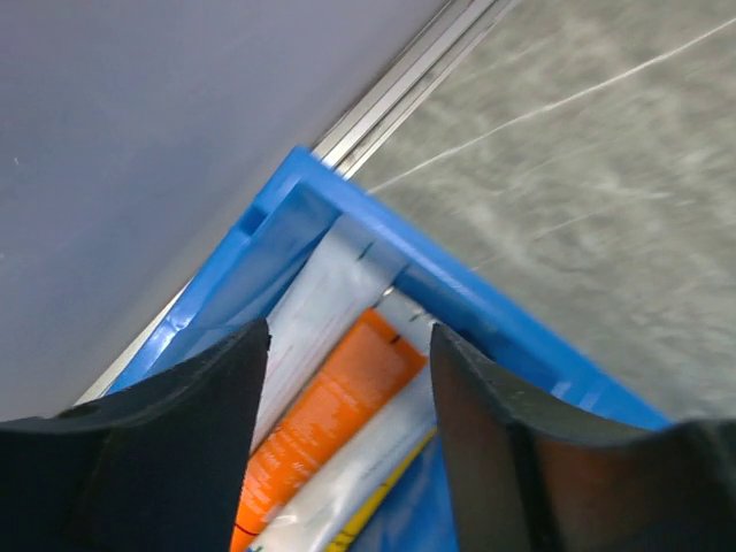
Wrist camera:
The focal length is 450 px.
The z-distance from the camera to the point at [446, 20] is 12.2 inches.
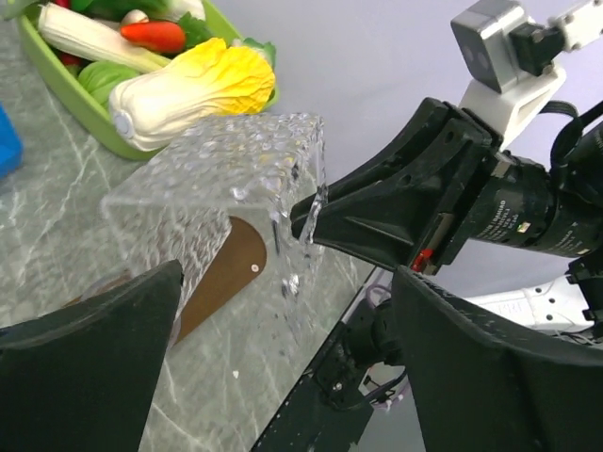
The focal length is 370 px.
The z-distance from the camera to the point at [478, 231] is 9.1 inches.
